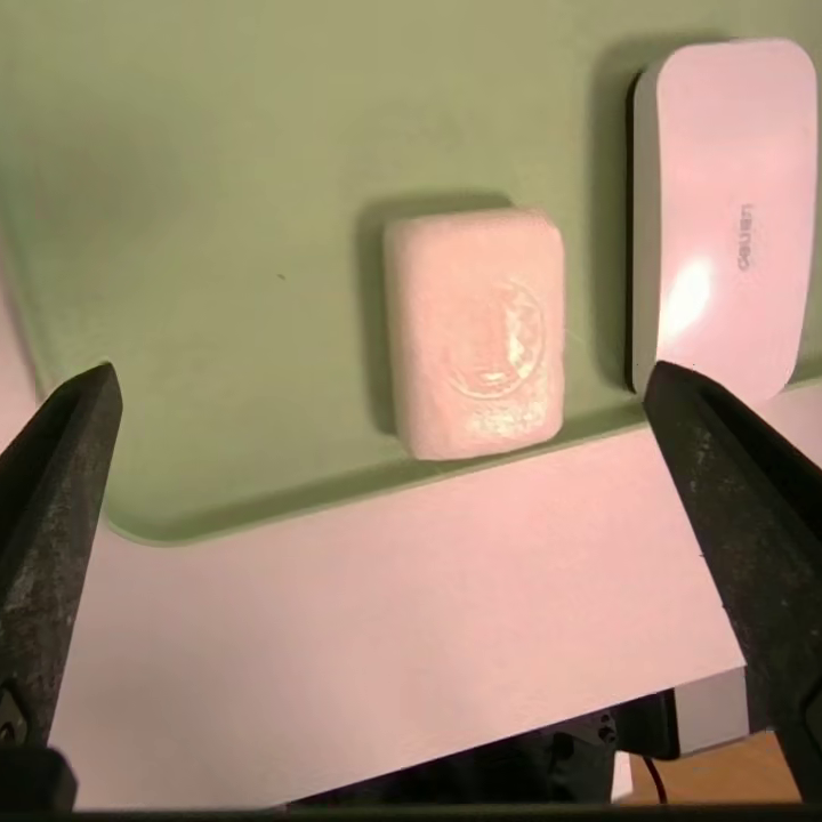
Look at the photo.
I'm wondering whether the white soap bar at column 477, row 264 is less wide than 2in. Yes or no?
no
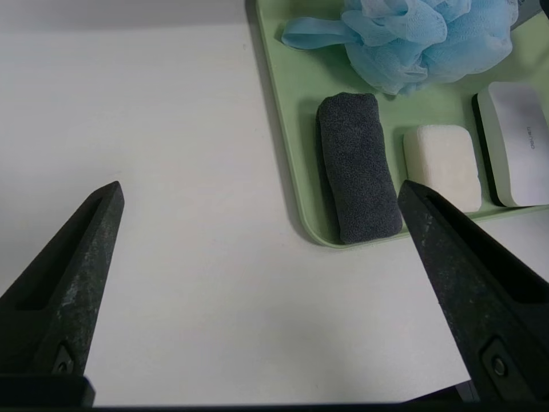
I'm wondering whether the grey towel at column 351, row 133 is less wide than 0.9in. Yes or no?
no
